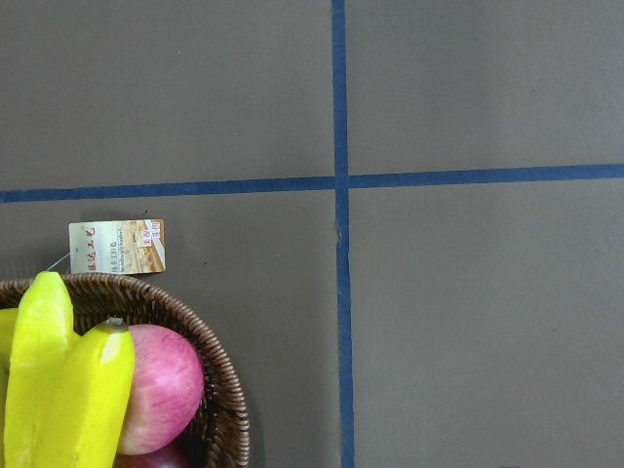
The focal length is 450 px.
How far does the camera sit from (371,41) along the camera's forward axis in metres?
0.343

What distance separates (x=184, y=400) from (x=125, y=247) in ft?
0.437

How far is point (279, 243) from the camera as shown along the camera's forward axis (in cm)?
35.2

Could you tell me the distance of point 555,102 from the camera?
1.068 feet

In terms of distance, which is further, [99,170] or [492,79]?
[99,170]

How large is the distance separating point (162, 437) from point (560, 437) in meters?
0.279

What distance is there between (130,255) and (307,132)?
170 millimetres

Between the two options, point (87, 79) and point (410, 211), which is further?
point (87, 79)

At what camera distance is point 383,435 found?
343 millimetres

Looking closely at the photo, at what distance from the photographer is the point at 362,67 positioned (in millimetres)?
344

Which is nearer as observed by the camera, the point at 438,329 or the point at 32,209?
the point at 438,329

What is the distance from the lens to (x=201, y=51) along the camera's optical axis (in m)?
0.360

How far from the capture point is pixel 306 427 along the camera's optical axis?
1.144ft

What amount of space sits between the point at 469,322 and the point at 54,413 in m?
0.275

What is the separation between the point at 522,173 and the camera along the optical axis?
0.329m

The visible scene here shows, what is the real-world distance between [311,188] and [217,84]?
0.113 metres

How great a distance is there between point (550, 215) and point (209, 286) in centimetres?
26.3

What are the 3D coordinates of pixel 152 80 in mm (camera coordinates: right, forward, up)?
(-130, 366, 123)

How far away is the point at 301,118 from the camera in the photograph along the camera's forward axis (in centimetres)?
35.0

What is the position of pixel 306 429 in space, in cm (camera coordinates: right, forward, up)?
(-0.5, 34.9, -15.3)

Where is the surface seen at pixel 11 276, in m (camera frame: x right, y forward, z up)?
(-0.256, 0.382, -0.037)
